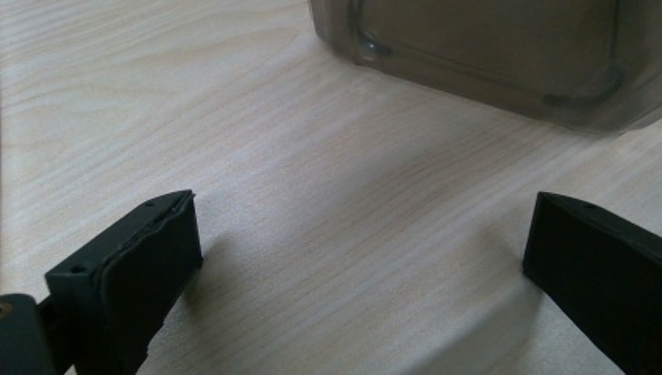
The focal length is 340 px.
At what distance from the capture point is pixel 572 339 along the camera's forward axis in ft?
0.305

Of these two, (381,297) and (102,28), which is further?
(102,28)

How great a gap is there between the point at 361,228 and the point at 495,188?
1.86 inches

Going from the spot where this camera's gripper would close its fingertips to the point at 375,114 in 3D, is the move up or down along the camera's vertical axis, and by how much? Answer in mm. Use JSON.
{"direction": "up", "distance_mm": 34}

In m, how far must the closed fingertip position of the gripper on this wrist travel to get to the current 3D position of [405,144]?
0.028

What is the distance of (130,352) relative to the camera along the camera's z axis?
6.2cm

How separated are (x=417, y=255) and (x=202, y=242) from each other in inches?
2.60

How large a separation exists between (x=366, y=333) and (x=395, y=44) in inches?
4.33

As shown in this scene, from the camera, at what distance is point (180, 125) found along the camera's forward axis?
0.398ft

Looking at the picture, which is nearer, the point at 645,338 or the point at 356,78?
the point at 645,338

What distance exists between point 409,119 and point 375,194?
0.033 meters

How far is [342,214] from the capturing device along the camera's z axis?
10.8cm

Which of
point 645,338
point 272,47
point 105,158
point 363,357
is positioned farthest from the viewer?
point 272,47

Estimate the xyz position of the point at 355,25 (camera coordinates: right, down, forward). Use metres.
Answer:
(0.010, -0.068, 0.143)

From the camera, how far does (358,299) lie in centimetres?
9.7

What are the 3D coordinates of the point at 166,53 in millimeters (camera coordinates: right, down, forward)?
(-66, -54, 136)

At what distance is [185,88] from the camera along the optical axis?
12.8 centimetres

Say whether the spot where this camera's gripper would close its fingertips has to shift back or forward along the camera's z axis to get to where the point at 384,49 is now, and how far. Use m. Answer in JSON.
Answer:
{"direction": "forward", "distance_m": 0.024}

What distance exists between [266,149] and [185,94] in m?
0.040

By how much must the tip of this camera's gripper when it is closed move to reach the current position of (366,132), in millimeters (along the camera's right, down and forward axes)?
(3, -27, 7)

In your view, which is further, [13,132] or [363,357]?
[13,132]

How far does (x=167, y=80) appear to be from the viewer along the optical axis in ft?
0.426

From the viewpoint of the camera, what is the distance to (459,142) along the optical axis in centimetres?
11.9

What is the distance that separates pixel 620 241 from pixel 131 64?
162 millimetres

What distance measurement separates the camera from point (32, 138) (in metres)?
0.119

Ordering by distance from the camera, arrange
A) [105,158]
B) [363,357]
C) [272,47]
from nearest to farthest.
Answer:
[363,357]
[105,158]
[272,47]

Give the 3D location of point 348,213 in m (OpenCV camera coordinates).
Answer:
(0.006, 0.008, 0.108)
